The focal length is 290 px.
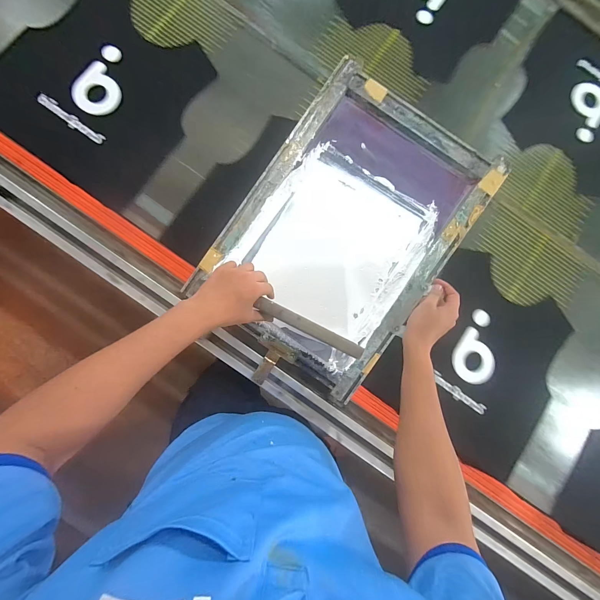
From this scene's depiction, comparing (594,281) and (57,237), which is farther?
(594,281)

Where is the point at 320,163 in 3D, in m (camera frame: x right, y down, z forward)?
(0.043, -0.279, 0.591)

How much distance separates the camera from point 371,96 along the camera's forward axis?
572 millimetres

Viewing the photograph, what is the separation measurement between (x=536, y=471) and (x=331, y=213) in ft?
2.36

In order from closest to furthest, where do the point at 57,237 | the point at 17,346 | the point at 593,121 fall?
the point at 57,237 < the point at 593,121 < the point at 17,346

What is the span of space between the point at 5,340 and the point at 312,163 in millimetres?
1479

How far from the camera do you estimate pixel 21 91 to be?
625 millimetres

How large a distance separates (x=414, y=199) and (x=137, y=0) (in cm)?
77.7

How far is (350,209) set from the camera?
594 millimetres

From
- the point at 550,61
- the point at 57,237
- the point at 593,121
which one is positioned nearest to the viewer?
the point at 57,237

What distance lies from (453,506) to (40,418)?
1.501 feet

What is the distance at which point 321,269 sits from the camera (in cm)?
61.0

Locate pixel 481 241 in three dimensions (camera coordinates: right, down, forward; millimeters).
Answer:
(422, -136, 674)

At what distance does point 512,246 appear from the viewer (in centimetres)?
67.0

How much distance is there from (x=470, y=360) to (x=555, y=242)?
0.34 metres

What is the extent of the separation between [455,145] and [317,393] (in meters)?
0.56

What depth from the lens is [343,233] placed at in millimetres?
599

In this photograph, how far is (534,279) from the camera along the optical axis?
662 millimetres

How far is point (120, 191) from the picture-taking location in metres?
0.65

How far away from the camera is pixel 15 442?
0.26 metres

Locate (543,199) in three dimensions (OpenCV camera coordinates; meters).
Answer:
(0.565, -0.233, 0.672)

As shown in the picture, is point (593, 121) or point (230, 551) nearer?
point (230, 551)

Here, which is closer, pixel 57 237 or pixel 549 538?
pixel 57 237
